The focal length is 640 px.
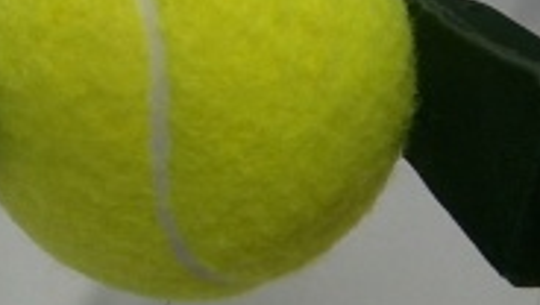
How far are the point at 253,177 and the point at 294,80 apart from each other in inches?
0.52

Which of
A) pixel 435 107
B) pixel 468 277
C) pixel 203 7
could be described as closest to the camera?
pixel 203 7

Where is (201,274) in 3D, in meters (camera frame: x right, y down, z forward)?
(-0.010, 0.017, 0.090)

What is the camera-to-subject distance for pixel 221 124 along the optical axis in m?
0.08

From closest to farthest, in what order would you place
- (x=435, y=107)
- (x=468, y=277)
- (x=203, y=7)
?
1. (x=203, y=7)
2. (x=435, y=107)
3. (x=468, y=277)

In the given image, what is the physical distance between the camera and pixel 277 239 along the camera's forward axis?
88 mm

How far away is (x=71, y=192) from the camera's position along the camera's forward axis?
8.3cm

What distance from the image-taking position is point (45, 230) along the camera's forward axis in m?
0.09

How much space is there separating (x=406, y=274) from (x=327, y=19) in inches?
5.68

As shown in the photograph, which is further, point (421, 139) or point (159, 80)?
point (421, 139)

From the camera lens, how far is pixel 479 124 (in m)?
0.09

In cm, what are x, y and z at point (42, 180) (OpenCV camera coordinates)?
(-3.1, 0.4, 8.4)

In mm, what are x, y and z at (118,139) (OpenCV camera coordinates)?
(-19, -2, 78)

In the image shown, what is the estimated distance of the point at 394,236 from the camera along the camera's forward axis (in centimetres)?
21.7

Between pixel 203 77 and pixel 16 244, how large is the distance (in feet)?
0.42

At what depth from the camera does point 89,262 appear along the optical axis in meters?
0.09

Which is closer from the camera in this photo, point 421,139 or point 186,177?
point 186,177

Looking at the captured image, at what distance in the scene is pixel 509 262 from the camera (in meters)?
0.09

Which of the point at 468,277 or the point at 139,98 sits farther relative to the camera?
the point at 468,277

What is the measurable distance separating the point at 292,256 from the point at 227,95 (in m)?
0.03

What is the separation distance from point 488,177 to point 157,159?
4.4 cm

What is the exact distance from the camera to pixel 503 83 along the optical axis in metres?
0.09

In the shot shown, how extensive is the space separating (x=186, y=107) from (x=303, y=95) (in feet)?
0.05
